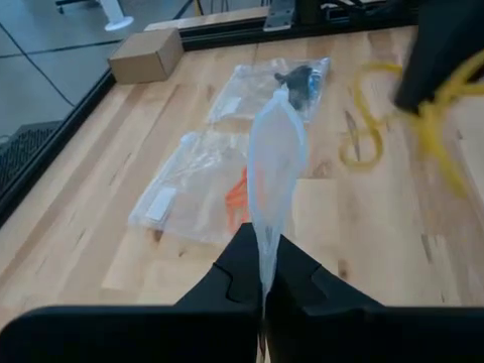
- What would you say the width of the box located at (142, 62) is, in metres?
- Roughly 0.139 metres.
